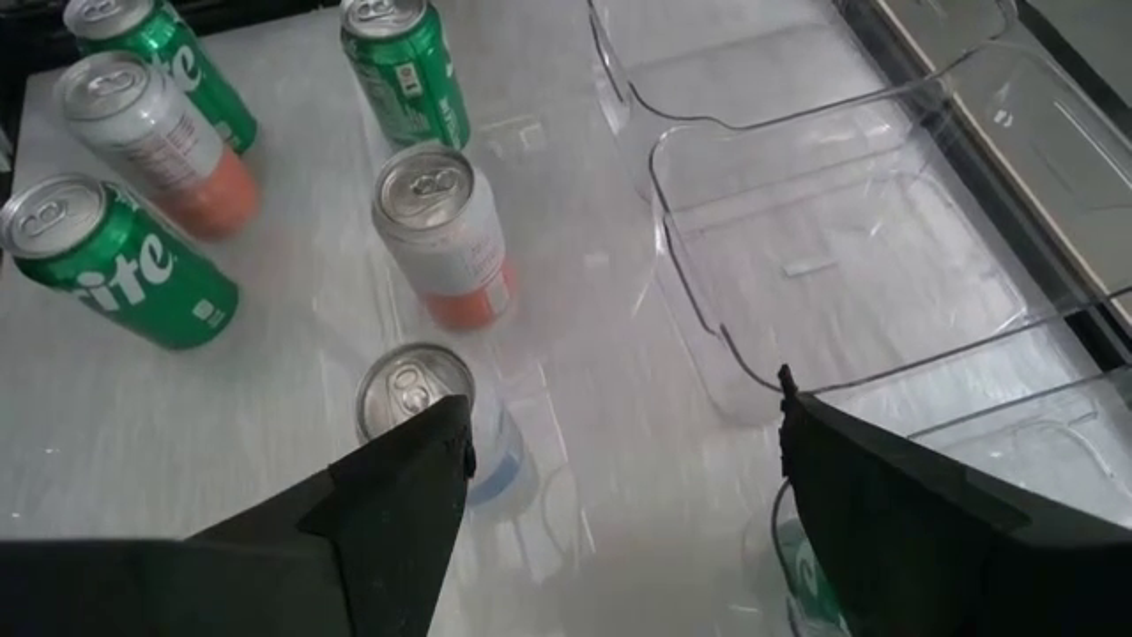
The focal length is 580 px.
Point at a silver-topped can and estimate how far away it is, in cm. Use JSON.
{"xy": [437, 227], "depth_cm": 29.2}
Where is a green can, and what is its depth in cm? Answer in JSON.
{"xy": [92, 246], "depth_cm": 29.9}
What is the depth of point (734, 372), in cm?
38.3
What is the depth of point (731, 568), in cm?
33.5
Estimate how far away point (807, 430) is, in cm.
9.5
